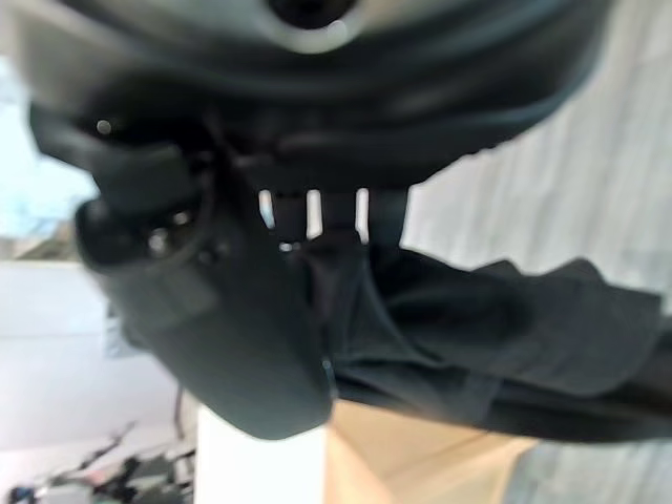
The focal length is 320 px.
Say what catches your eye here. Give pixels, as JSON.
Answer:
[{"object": "black cloth", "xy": [492, 336]}]

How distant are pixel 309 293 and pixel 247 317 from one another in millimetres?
29

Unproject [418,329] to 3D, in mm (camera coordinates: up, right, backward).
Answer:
(-18, 23, -87)

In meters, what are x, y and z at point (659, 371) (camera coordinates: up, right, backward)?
(-0.038, 0.112, -0.108)

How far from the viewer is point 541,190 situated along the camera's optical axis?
761 mm

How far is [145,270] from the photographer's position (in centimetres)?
5.6

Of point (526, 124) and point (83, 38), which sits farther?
point (526, 124)

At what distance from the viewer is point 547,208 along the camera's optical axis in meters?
0.749

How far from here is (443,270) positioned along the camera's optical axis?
99mm

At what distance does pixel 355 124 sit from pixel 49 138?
57mm

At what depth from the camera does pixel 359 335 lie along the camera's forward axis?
84 mm

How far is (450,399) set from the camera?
9.4cm

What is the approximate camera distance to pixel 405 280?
97 millimetres

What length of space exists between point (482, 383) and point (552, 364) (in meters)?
0.019

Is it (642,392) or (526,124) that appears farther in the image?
(642,392)

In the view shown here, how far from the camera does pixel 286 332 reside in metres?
0.068

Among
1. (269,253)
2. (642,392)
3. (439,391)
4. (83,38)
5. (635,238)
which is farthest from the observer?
(635,238)

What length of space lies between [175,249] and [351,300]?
4.6 cm
